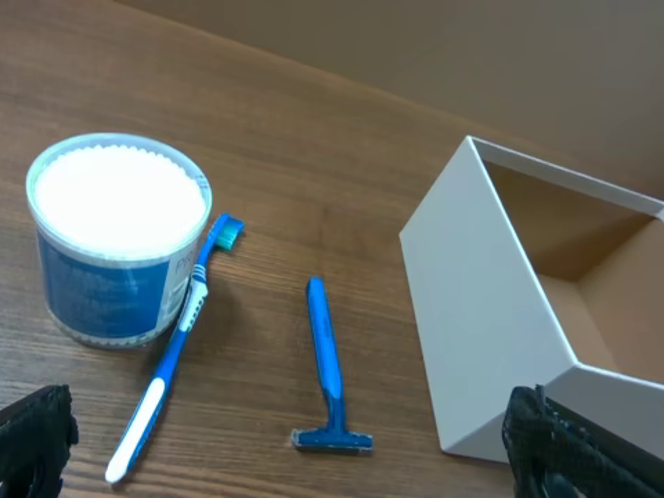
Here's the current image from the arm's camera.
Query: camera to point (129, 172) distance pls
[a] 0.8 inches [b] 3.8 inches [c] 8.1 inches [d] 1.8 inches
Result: c
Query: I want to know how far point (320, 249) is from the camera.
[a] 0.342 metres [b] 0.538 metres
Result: a
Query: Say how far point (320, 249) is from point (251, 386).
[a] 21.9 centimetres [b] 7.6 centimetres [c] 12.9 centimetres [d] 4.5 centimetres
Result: c
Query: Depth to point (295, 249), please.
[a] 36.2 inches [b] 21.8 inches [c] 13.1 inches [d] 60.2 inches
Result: c
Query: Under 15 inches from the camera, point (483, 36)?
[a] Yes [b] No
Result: b
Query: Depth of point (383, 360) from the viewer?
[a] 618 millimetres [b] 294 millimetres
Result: b
